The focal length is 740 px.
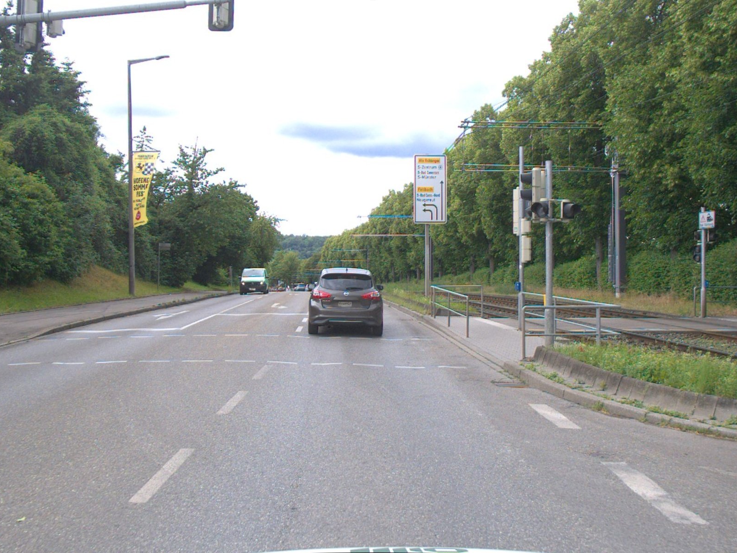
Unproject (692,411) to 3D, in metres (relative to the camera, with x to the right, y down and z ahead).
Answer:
(3.60, 1.43, 8.27)

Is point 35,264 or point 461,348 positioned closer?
point 461,348

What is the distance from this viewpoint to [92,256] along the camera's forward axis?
3435cm

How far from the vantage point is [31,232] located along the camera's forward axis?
25.6 meters

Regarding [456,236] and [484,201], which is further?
[456,236]

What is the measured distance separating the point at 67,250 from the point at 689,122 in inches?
960

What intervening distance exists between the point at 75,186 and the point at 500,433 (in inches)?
1288

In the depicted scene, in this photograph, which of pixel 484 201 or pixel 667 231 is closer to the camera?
pixel 667 231

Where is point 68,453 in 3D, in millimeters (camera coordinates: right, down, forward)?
(-2486, 1401, 6180)

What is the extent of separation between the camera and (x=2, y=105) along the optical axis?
31533mm

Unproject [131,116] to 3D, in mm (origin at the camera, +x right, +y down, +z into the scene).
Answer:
(-11501, -7396, 36001)

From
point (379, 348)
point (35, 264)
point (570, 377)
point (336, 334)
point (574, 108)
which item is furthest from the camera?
point (574, 108)

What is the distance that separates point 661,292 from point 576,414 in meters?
25.4

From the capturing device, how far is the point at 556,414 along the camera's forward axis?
8.44 metres

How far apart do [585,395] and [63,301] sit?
72.9ft

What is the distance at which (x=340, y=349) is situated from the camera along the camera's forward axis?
14.5 meters

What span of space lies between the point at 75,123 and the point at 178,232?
13188 millimetres

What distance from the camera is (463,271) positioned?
79158mm

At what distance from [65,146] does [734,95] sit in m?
26.0

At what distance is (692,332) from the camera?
18.5 m

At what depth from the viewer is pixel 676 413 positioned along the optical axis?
8087mm

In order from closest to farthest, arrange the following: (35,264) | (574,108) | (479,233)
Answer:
(35,264) < (574,108) < (479,233)

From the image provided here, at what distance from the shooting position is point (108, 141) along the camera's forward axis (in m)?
40.1
